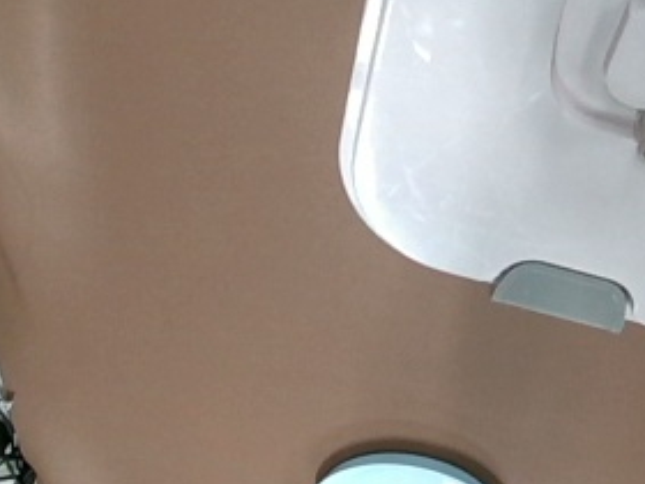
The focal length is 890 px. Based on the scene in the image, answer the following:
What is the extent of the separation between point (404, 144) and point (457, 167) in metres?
0.03

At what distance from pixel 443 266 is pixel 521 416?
337 mm

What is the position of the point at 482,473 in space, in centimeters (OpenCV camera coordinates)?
(14.2, 20.5, 77.2)

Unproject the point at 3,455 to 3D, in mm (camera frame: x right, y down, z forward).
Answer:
(-309, 209, 892)

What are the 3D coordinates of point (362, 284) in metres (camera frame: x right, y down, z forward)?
(0.030, 0.031, 0.653)

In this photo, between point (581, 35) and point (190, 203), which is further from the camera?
point (190, 203)

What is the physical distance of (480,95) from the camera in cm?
36.0

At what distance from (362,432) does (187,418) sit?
0.519ft

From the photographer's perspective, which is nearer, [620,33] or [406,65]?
[620,33]

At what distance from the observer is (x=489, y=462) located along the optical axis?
0.76 meters

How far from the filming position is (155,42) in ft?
1.82

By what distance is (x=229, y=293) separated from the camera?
688mm

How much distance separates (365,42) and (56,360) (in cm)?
52.3

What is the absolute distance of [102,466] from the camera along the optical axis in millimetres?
879

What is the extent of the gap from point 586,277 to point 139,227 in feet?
1.19

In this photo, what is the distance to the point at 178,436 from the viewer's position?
823 millimetres

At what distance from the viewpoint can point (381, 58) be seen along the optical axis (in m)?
0.36

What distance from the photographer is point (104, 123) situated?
1.988ft

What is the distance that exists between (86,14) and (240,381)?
32.9cm

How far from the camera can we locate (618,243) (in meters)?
0.39

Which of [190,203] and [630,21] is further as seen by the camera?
[190,203]

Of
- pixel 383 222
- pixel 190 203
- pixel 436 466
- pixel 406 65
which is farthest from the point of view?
pixel 436 466

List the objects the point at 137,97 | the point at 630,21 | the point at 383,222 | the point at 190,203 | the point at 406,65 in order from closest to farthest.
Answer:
the point at 630,21
the point at 406,65
the point at 383,222
the point at 137,97
the point at 190,203
